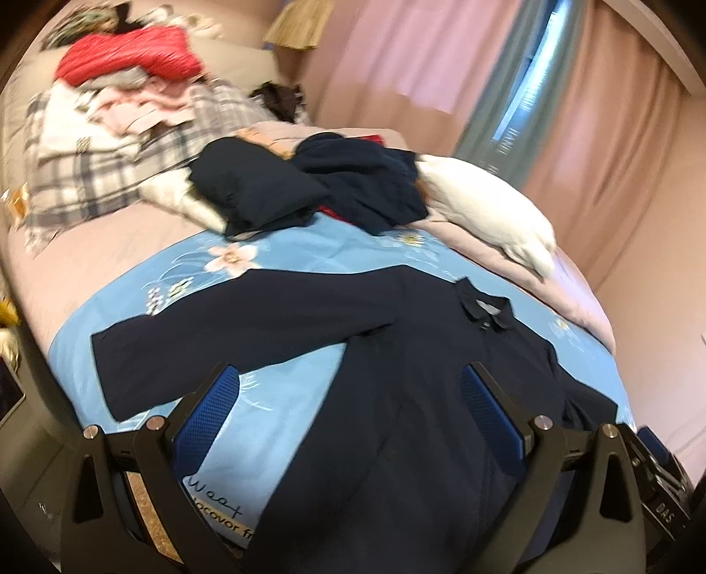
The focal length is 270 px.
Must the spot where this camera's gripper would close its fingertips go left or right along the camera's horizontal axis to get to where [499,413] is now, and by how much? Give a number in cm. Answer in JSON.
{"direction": "right", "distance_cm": 5.0}

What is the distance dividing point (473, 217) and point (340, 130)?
711mm

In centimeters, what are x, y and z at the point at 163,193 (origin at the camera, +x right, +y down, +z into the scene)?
(-41.9, -21.2, 46.2)

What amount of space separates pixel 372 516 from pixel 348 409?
0.13 m

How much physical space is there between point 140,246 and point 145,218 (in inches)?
4.20

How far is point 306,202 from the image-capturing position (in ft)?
1.78

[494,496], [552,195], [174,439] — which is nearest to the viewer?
[174,439]

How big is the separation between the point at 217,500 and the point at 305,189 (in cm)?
54.4

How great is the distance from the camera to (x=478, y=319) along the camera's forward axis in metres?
0.54

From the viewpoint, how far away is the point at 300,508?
19.5 centimetres

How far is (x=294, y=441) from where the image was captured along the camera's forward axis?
0.26m

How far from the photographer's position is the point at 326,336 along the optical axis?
0.37 meters

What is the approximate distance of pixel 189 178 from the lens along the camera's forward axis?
0.44 meters

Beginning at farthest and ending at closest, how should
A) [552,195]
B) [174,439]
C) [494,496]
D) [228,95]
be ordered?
[552,195]
[228,95]
[494,496]
[174,439]

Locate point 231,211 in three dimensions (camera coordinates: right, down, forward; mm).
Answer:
(-222, -142, 448)

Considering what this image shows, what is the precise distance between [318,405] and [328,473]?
0.09m

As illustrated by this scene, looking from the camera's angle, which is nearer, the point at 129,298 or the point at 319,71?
the point at 129,298

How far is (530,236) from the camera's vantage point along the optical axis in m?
0.71

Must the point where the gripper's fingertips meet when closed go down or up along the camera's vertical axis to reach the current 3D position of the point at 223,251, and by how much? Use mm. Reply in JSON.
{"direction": "up", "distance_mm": 105}

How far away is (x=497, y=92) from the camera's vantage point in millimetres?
958

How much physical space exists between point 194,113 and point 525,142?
147.0 cm

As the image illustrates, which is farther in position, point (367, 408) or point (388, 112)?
point (388, 112)

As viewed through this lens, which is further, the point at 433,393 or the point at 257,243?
the point at 257,243

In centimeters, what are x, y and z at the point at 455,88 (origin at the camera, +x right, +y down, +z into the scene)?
(53.6, -105.1, 106.3)

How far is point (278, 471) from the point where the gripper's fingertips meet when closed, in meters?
0.19

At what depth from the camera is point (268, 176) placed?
1.606 feet

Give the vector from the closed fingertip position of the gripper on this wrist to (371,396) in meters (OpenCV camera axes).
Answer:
(0.023, 0.101, 0.196)
